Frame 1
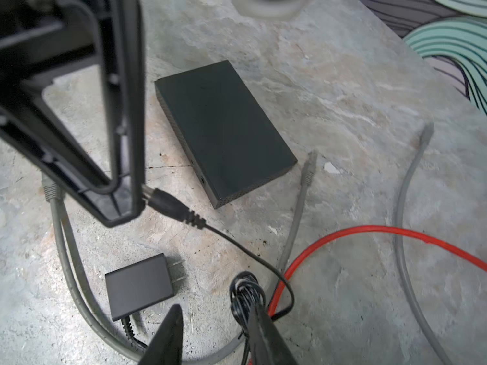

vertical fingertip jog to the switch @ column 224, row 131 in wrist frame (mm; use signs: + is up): +33
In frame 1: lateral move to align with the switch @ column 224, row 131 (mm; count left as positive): -13
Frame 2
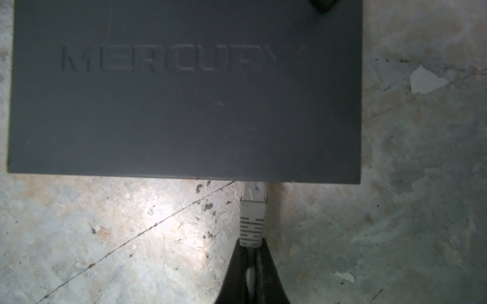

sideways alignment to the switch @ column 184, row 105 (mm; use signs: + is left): +29
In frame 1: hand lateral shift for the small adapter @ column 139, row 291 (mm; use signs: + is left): +58
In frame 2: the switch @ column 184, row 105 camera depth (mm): 80
